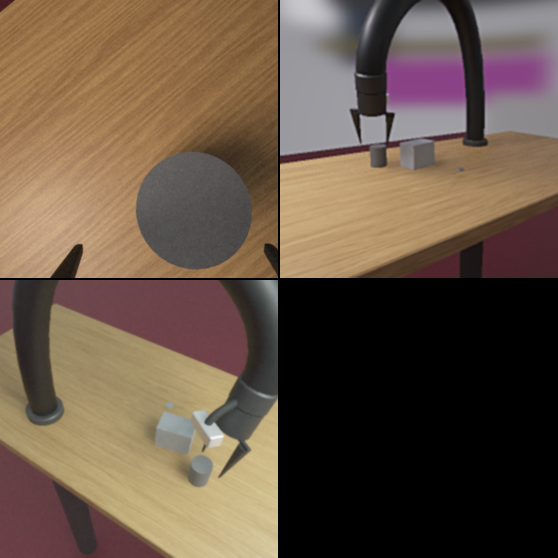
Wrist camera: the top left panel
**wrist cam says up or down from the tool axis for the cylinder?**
To face the cylinder head-on, the arm should shift in its camera frame up.

